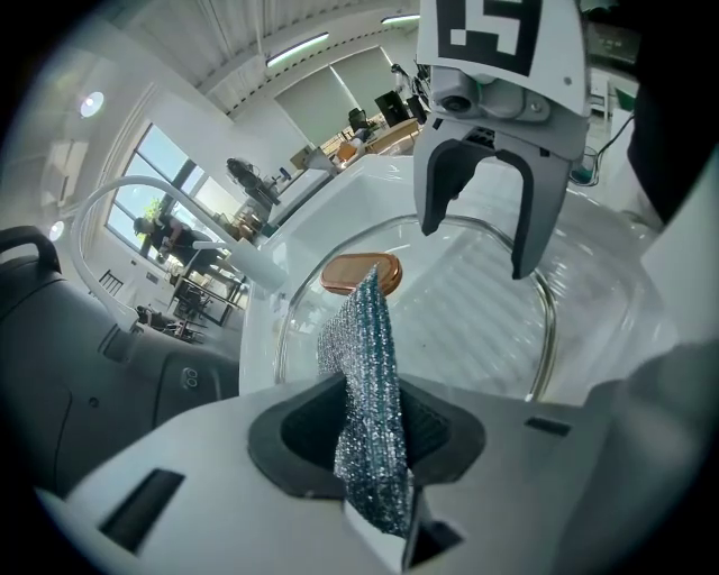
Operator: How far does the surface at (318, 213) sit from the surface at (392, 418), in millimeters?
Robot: 505 millimeters
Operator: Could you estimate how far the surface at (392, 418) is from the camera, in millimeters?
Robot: 63 millimeters
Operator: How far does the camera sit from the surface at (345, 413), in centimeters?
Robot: 7.8 centimeters
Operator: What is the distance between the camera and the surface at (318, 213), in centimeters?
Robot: 46.3 centimeters
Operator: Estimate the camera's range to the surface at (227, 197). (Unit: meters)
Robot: 3.223 meters
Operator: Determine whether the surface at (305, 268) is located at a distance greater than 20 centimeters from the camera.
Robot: Yep
